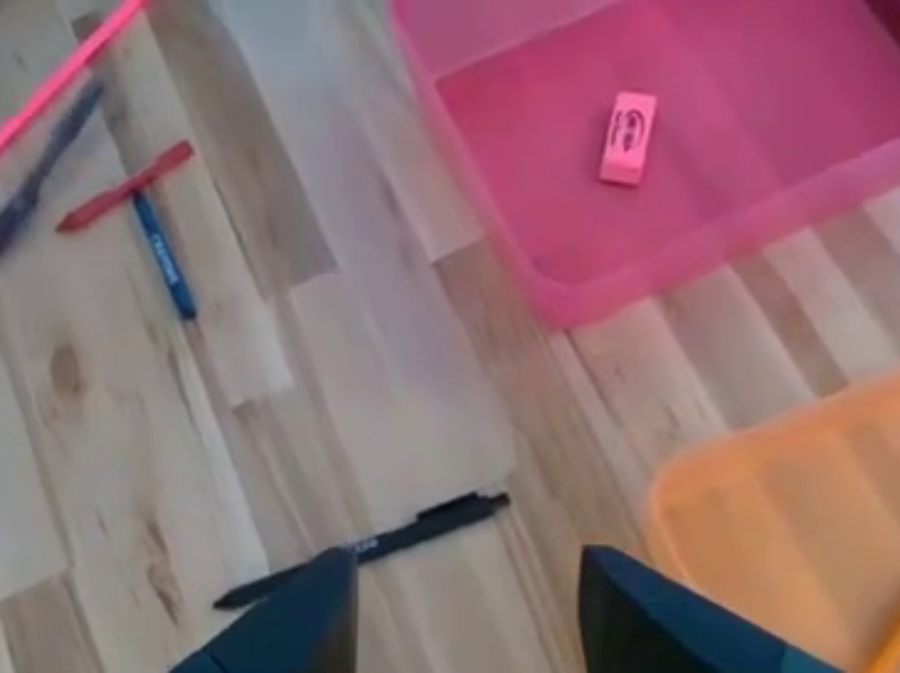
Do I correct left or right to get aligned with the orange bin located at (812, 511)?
right
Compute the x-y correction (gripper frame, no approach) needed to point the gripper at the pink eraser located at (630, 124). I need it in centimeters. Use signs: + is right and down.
10.7, -6.6
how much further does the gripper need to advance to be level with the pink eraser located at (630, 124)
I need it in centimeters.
35.1
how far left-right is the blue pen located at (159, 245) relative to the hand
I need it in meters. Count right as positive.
-0.142
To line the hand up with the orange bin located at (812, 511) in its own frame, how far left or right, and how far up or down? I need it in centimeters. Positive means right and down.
17.4, 10.0
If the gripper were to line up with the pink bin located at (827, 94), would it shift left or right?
right
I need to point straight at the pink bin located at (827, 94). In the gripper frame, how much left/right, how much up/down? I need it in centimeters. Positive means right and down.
21.0, -8.1
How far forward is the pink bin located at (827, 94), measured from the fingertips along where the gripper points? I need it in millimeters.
356
